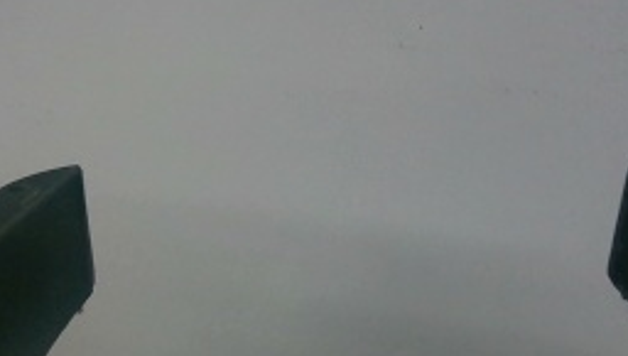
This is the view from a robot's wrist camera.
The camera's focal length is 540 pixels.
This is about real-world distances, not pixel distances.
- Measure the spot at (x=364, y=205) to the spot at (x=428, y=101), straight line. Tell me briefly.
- Best guess: 5.9 cm.
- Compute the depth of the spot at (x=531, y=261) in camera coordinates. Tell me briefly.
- The spot at (x=531, y=261) sits about 18.4 cm away.
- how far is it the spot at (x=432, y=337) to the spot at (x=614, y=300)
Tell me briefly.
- My estimate is 6.0 cm.
